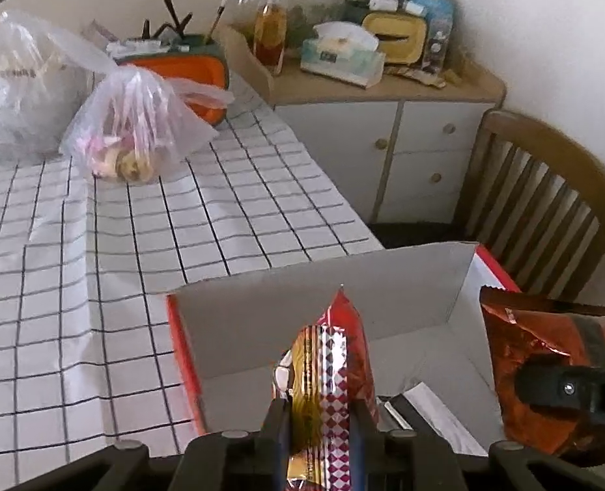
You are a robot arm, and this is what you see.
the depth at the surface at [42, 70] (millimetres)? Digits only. 627
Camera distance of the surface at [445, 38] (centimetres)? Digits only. 110.7
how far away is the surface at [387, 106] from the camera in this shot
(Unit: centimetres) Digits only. 99.5
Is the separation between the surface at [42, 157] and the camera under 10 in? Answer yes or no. No
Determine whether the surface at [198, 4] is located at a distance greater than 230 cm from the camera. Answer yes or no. No
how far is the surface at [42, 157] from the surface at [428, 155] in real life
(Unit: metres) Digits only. 0.830
